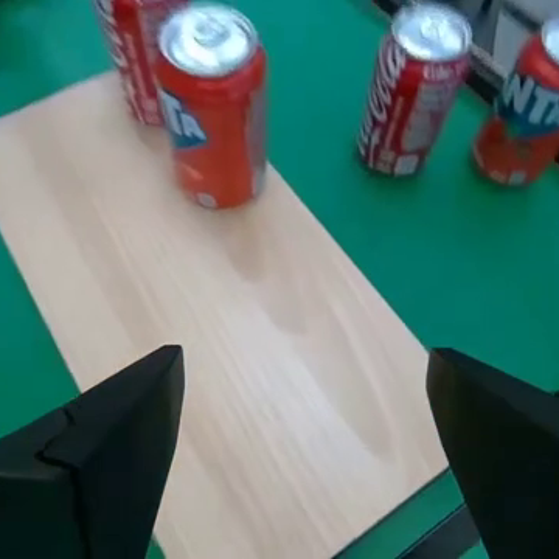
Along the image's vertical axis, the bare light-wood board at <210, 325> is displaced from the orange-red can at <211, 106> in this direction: down.
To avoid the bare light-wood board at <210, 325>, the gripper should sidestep right.
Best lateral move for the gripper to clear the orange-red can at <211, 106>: right.
